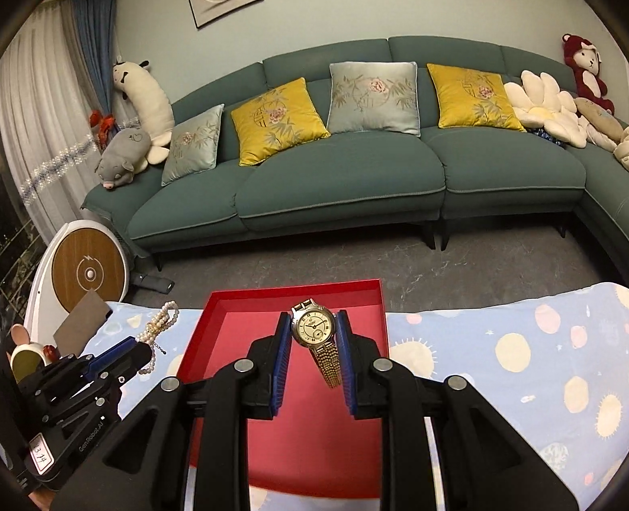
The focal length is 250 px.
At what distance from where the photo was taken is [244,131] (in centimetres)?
103.8

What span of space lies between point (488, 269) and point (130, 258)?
1.745 metres

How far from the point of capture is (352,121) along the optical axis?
0.953 meters

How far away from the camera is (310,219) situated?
31.43 inches

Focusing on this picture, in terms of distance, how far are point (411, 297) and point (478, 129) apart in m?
0.725

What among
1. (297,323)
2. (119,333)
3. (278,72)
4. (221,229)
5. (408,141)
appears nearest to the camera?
(297,323)

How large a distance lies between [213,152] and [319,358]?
124.1cm

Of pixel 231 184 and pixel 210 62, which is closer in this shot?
pixel 231 184

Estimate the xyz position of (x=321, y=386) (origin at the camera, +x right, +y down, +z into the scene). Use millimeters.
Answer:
(8, 147, 251)

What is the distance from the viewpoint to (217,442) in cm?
4.5

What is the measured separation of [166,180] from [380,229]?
1.189m

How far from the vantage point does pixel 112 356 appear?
122 millimetres

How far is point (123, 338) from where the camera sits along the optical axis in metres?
0.366

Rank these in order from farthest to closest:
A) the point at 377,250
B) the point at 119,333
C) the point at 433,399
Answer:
the point at 377,250 → the point at 119,333 → the point at 433,399

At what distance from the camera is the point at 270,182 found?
2.677 feet

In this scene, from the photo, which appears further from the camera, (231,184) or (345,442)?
(231,184)

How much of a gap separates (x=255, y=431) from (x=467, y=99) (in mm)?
1248

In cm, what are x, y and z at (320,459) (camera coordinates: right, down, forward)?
(0.7, 20.2, 18.4)

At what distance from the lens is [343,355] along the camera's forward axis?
92mm

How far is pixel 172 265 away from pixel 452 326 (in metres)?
1.433

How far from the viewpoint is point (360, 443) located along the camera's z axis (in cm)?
19.0

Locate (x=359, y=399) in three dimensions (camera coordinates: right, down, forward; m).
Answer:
(0.014, 0.045, 0.067)

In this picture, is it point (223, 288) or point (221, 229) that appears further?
point (223, 288)
